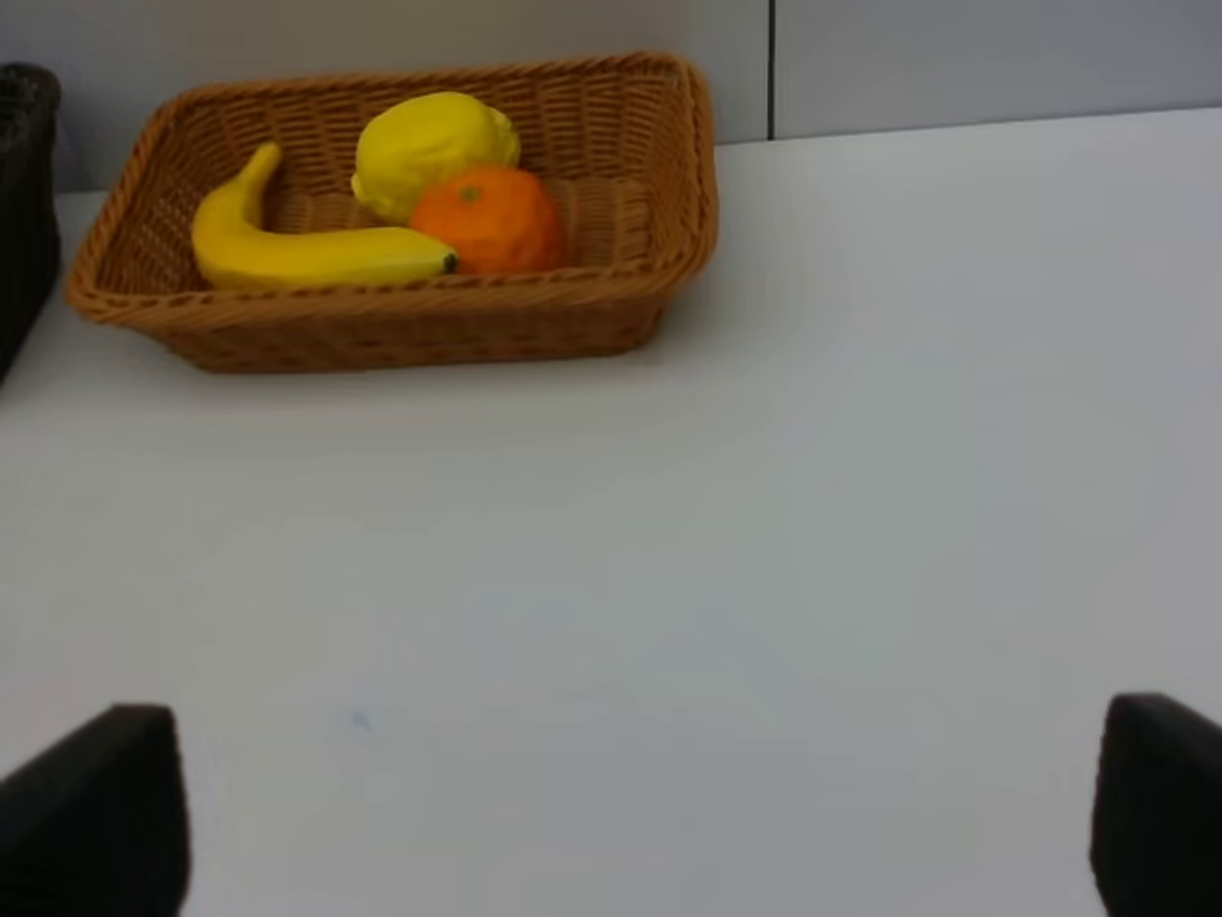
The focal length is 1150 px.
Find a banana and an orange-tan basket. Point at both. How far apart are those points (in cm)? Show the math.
Banana: at (308, 255), depth ≈ 54.0 cm
Orange-tan basket: at (403, 335), depth ≈ 53.7 cm
Offset in the image plane ≈ 5.9 cm
Depth offset = 54.0 - 53.7 = 0.3 cm
Straight-line distance = √(offset in the image plane² + depth offset²) = √(5.9² + 0.3²) = 5.9 cm
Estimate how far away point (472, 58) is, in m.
0.640
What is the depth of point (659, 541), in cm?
48.2
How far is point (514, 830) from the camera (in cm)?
40.2
